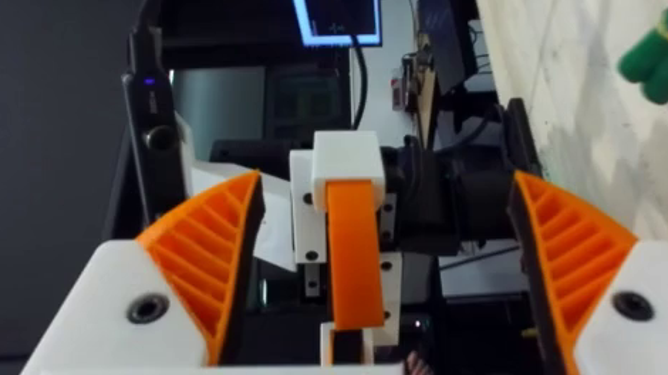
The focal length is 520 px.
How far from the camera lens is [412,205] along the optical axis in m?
0.403

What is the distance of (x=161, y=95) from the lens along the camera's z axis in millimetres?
349

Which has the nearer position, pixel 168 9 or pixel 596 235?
pixel 596 235

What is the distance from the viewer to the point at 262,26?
11.635 feet

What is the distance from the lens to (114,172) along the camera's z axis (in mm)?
2705

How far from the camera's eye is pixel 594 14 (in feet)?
1.076

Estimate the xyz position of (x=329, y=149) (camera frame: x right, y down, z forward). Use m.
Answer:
(-0.002, -0.019, 0.255)

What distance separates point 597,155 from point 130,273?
0.310 metres

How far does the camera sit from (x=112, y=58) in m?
3.105

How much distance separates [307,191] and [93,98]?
3001mm

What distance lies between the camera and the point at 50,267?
2.442m

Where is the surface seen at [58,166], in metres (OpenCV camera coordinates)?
(-1.370, -0.106, 2.723)

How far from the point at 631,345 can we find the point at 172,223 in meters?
0.113

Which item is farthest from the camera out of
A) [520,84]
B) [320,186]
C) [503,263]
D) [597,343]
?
[503,263]

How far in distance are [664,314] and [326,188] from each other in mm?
153

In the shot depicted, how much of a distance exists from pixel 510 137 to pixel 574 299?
415mm

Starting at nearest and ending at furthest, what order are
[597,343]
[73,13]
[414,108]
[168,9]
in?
[597,343], [414,108], [73,13], [168,9]

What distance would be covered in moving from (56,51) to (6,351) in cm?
172.0

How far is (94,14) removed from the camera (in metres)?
3.292

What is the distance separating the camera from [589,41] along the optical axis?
340 mm

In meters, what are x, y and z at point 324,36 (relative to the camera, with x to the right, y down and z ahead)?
(-0.043, -0.736, 2.509)

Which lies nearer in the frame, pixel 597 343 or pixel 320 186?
pixel 597 343

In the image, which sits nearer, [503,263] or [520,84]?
[520,84]
